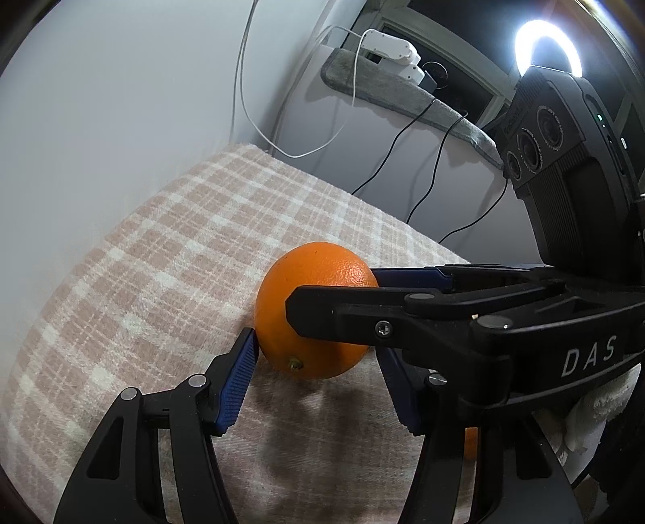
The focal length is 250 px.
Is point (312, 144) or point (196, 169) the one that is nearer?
point (196, 169)

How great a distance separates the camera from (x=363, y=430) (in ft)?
0.419

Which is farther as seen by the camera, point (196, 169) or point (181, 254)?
point (196, 169)

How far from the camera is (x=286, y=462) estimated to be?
10.0 cm

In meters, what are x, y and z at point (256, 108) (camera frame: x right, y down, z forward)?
(-0.095, -0.245, 0.315)

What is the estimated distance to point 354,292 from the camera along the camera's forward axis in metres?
0.075

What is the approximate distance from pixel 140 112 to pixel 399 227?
1.030 ft

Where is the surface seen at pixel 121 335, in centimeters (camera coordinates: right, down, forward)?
(-11.4, 3.9, 10.6)

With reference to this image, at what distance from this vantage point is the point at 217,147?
0.269 metres

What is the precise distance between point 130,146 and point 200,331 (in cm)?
14.4

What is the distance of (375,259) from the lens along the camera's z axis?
0.826ft

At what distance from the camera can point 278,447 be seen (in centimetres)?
10.5

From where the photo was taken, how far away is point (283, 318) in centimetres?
9.9

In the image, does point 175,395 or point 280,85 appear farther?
point 280,85

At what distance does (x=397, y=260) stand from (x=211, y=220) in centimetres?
19.4

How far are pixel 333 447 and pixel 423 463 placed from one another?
9.1 cm

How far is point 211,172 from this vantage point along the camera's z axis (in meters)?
0.238
